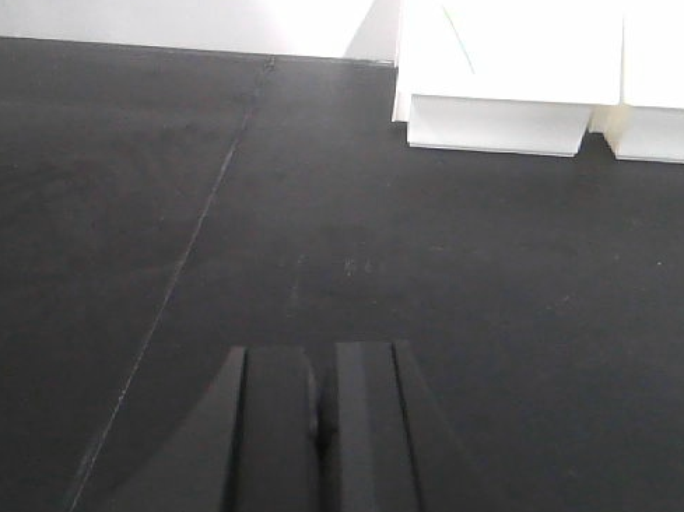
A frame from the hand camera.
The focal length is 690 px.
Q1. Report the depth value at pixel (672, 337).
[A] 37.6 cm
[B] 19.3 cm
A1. A

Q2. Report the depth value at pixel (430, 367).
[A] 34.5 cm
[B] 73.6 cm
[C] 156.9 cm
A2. A

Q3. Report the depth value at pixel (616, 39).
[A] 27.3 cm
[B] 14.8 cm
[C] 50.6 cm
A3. C

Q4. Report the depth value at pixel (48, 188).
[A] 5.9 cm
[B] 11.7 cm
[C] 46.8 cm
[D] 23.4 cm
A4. C

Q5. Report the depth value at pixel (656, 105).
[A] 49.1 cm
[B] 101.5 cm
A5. A

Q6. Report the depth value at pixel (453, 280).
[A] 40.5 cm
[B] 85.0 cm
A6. A

